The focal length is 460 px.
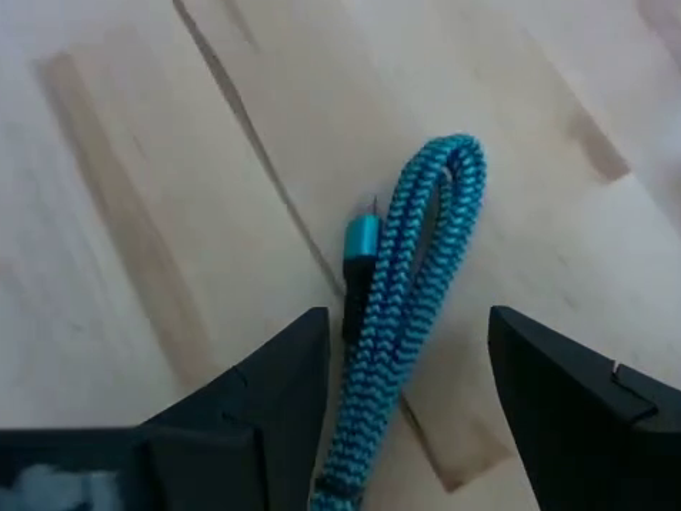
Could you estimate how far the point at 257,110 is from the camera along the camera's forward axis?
0.428ft

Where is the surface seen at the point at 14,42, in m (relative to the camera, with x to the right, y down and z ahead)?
(-0.093, -0.061, 0.139)

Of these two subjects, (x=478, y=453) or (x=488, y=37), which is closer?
(x=478, y=453)

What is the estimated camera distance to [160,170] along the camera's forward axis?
5.03 inches

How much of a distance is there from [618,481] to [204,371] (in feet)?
0.293

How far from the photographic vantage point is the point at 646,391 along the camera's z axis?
65 millimetres

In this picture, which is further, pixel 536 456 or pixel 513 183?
pixel 513 183

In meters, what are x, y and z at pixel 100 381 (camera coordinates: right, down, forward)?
(-0.058, 0.030, 0.116)

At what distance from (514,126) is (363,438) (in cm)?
9.1

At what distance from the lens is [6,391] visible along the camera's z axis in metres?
0.117

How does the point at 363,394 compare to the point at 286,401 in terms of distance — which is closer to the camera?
the point at 286,401

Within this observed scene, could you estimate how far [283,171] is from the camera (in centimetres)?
12.6

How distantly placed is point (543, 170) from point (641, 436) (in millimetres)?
82

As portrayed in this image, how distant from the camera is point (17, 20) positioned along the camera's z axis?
0.141 metres

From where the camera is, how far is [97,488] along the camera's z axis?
3.7cm

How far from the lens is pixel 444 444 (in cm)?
10.8

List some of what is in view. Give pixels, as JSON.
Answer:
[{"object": "teal braided USB cable", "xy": [401, 270]}]

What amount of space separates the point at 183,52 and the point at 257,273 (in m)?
0.069
